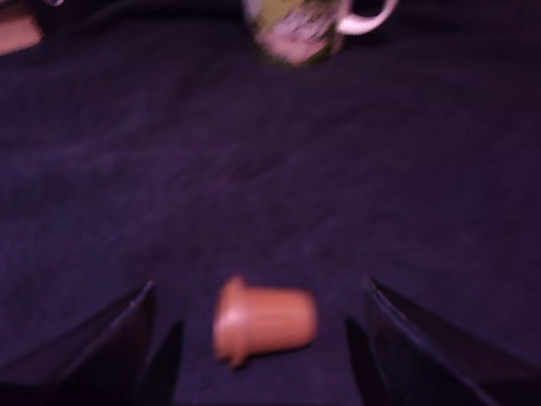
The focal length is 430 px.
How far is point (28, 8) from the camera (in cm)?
42.9
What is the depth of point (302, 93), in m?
0.287
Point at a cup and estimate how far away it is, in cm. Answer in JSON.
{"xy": [299, 13], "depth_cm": 28.6}
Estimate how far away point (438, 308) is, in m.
0.173
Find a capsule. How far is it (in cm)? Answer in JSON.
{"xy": [265, 322], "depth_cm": 15.4}
